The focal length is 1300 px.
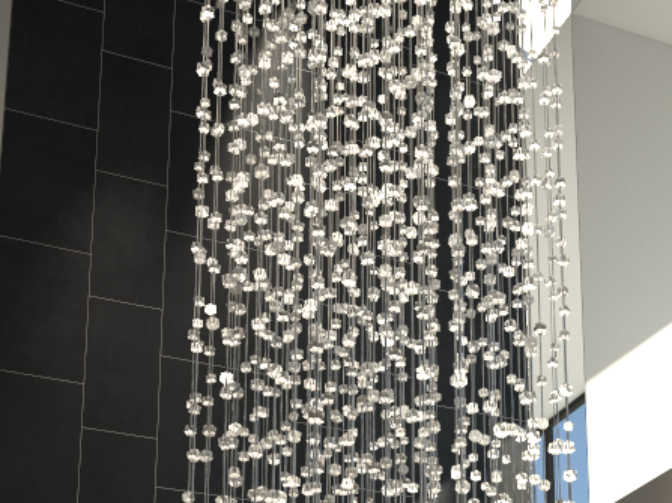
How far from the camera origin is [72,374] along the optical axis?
5.20 metres

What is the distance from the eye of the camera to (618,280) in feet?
21.1

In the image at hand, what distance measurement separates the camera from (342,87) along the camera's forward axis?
542cm

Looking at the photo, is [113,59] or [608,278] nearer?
[113,59]

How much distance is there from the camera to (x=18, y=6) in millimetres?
5918

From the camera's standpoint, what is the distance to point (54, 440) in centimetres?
504

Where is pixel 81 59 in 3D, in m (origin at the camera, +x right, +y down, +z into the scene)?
(-1.03, -0.73, 5.91)

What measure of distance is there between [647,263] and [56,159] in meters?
2.80

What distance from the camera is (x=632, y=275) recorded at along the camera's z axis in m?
6.47

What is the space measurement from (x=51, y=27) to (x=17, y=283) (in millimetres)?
1165

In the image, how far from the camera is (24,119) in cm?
568

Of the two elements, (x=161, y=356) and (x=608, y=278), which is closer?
(x=161, y=356)

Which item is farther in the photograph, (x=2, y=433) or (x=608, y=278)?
(x=608, y=278)

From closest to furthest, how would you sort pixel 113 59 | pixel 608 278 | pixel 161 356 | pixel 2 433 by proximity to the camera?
pixel 2 433, pixel 161 356, pixel 113 59, pixel 608 278

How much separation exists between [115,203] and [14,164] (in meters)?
0.41

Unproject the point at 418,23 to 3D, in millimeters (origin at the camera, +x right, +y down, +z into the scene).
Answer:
(291, -742, 4940)

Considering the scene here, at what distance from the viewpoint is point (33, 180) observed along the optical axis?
5.55m

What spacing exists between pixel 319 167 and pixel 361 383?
0.70 m

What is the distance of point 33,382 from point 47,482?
1.33ft

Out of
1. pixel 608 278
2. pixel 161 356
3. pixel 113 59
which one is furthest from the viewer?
pixel 608 278

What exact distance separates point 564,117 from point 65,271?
2657 millimetres

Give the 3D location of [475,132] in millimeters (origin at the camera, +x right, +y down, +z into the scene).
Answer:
(656, -521, 6512)

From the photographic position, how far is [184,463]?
17.0 feet
